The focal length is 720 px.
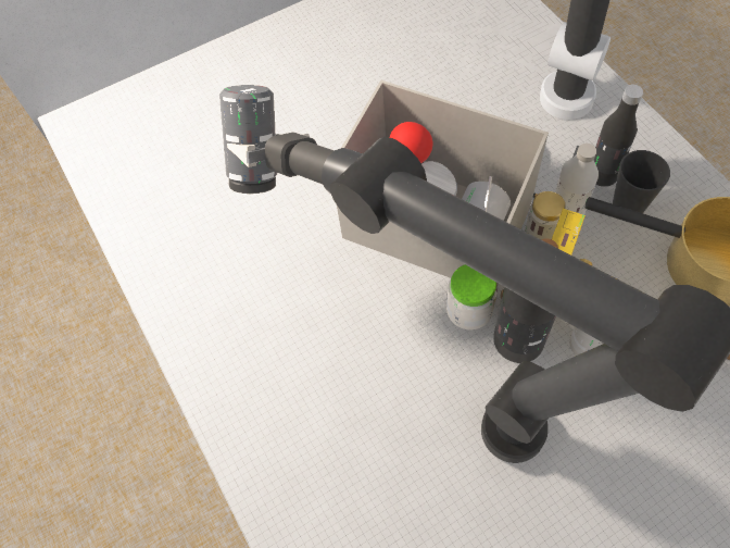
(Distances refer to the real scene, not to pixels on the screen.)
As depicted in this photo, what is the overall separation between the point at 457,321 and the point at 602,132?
1.405 feet

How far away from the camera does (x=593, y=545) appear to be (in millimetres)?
1067

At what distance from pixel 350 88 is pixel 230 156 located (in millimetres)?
573

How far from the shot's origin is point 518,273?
2.353 feet

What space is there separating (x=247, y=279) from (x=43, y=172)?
5.015 ft

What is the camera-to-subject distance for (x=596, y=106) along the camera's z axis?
4.793 ft

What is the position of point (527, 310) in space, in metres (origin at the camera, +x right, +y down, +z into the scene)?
(0.235, 0.053, 1.035)

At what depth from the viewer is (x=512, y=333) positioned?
112.3cm

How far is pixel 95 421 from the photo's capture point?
2.08m

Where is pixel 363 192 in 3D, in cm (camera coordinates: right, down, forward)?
(-0.2, -9.1, 81.1)

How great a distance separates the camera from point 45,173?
2.52 meters

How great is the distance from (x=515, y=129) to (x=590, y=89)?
1.154 feet

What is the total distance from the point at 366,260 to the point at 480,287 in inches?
9.77

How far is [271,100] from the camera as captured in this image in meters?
1.00

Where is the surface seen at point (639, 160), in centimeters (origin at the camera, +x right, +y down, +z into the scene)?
(49.8, -20.6, 128.7)

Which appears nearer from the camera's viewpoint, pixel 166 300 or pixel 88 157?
pixel 166 300

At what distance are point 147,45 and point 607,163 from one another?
971 millimetres

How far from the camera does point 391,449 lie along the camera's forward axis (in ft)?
3.80

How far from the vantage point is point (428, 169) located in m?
1.22
